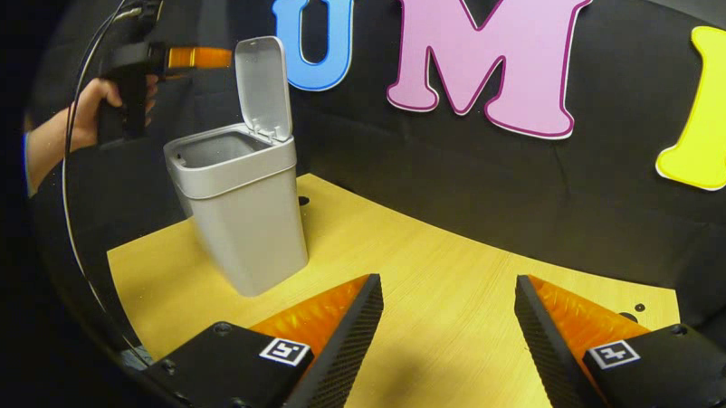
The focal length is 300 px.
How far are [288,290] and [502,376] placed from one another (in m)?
0.40

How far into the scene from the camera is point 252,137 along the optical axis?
1.729 ft

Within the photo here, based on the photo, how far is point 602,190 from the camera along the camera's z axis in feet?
1.16

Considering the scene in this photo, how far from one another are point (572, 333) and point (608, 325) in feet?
0.06

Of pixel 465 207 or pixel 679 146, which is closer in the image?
pixel 679 146

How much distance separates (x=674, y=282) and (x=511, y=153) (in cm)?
50.2

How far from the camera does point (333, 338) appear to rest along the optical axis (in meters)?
0.10

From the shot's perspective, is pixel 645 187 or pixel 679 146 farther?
pixel 645 187

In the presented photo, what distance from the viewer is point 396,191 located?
2.259ft

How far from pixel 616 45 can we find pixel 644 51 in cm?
4.7

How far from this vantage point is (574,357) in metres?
0.07

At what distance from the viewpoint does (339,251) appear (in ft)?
2.01

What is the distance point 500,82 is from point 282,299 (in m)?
0.57

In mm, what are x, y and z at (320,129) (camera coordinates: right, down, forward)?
(-118, -215, 745)

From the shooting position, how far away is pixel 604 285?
0.42m

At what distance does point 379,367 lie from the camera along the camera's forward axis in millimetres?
374

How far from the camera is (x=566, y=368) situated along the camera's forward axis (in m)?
0.06

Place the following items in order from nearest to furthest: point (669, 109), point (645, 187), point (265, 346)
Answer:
point (265, 346)
point (669, 109)
point (645, 187)

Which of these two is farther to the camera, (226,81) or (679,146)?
(226,81)

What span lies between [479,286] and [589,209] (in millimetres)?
259

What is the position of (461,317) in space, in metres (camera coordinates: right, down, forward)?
(0.150, 0.224, 0.439)

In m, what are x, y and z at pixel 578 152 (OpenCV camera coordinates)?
(0.328, -0.083, 0.350)

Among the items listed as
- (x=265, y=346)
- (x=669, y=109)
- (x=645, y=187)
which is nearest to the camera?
(x=265, y=346)
